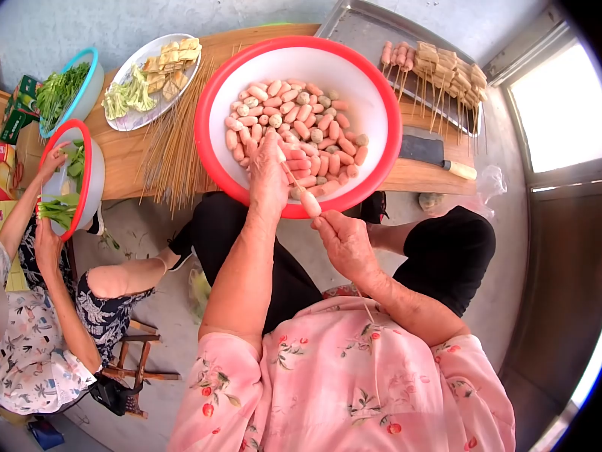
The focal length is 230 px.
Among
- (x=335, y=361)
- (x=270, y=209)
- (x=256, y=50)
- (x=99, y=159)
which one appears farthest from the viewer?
(x=99, y=159)

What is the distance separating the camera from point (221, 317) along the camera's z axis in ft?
0.924

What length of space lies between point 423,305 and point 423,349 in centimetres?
6.8

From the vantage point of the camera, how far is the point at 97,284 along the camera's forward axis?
30.1 centimetres

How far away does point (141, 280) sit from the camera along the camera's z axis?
1.457ft

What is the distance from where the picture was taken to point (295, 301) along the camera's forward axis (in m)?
0.421

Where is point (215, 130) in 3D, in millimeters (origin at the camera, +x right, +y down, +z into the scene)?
(-169, -193, 417)

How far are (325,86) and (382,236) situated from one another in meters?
0.417

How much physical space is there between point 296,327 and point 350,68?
0.475 metres

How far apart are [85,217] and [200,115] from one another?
463 millimetres

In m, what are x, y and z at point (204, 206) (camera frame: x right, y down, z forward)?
(-0.149, -0.030, 0.337)

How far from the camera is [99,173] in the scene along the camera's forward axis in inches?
18.06

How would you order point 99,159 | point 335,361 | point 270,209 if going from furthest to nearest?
point 99,159
point 270,209
point 335,361

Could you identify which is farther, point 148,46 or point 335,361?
point 148,46

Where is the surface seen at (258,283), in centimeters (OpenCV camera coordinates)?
(-5.6, 7.8, 30.4)

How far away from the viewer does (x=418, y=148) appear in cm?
46.8

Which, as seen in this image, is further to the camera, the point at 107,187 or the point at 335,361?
the point at 107,187

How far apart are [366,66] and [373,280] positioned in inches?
14.97

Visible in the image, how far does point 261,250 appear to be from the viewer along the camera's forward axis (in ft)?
1.023

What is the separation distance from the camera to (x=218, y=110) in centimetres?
40.7

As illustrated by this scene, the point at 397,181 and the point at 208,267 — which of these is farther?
the point at 397,181

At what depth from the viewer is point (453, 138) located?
46.0cm

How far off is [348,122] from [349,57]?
14.7 centimetres
